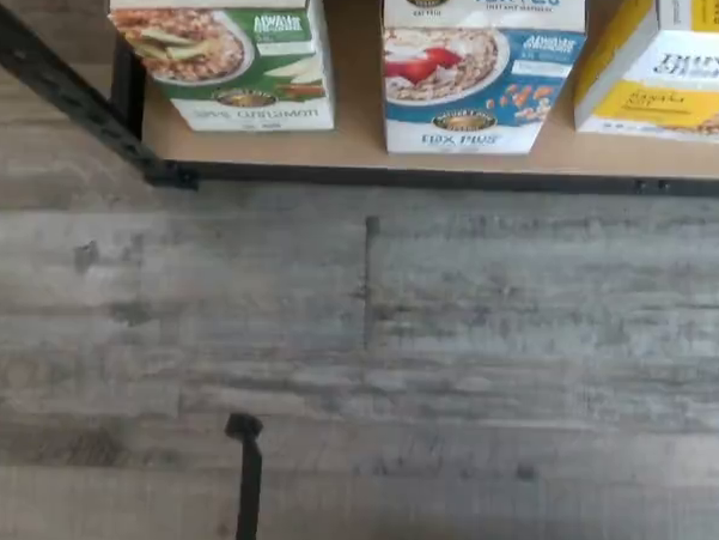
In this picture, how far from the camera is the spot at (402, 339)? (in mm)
roughly 698 millimeters
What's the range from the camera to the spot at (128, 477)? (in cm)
roughly 70.1 centimeters
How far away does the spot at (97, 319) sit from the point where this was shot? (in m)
roughly 0.721 meters
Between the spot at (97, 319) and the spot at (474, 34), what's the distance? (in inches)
roughly 18.5 inches
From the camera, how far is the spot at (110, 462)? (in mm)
roughly 704 millimeters
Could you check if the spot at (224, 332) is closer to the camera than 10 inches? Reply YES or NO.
NO
